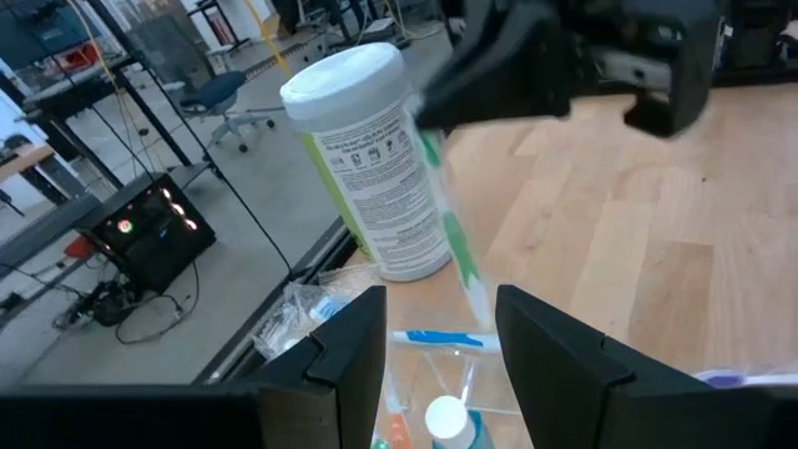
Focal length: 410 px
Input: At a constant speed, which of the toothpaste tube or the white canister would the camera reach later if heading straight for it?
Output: The white canister
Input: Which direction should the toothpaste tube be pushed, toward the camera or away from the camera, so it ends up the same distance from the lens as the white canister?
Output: Away from the camera
